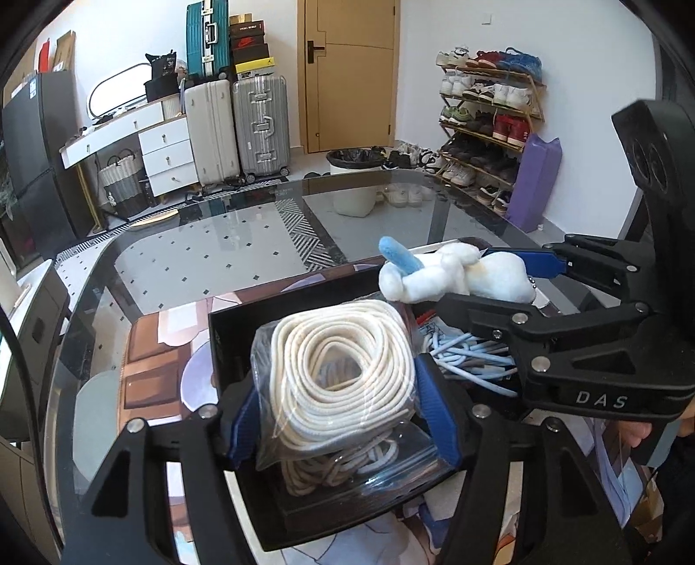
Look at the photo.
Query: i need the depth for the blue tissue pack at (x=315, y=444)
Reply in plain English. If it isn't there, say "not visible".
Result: not visible
Query: Point to a black box, then give the depth in centimeters. If it isn't there, say "not visible".
Result: (x=226, y=343), 13.5 centimeters
